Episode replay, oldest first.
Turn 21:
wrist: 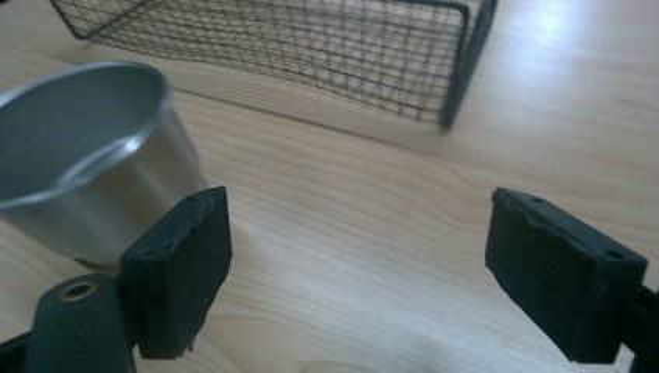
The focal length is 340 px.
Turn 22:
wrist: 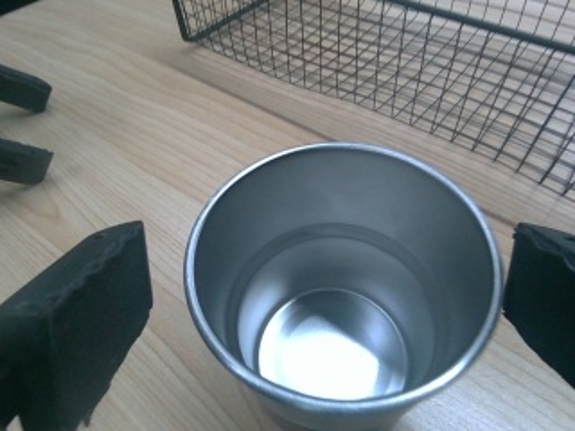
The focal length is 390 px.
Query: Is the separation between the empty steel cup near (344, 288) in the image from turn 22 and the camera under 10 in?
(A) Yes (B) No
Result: A
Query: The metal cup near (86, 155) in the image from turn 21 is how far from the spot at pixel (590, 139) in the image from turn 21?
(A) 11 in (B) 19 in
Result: A
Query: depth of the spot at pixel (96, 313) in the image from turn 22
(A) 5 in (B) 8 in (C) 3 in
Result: C
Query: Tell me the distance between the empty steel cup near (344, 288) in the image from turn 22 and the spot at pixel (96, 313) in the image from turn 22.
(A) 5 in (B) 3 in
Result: A
